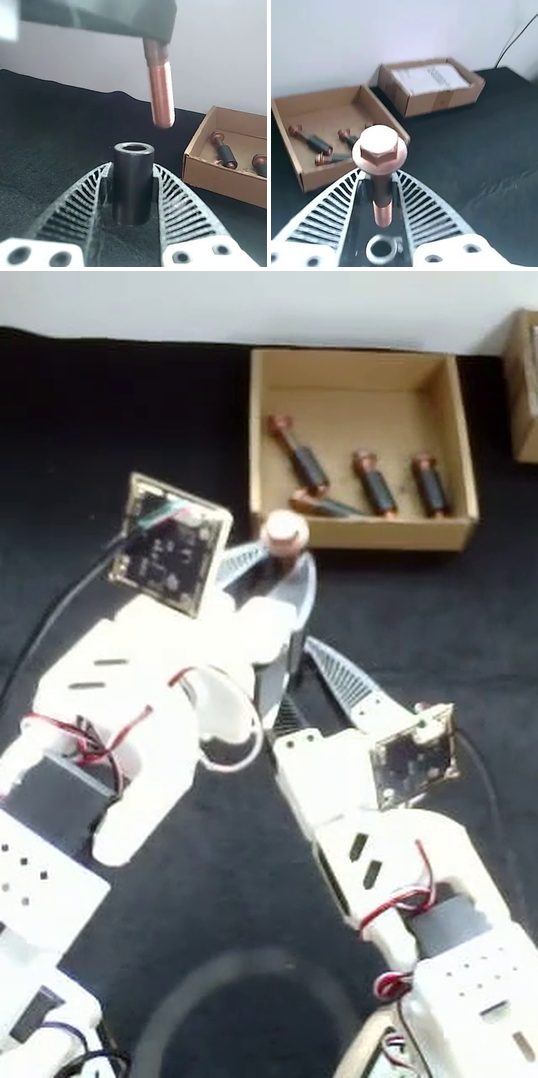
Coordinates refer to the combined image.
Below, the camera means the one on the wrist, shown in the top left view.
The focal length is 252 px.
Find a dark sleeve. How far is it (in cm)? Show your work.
Pixel: (133, 190)
Edge pixels: (131, 225), (134, 142)
Span in pixels = sqrt((134 - 131)^2 + (225 - 142)^2) = 83 px
Real span: about 4.1 cm
Distance = focal length * real span / span in pixels = 252 * 4.1 / 83 = 12.4 cm
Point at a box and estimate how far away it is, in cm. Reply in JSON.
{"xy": [240, 184], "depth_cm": 26.5}
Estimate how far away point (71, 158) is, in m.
0.352
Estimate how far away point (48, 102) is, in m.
0.513
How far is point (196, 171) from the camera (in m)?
0.283
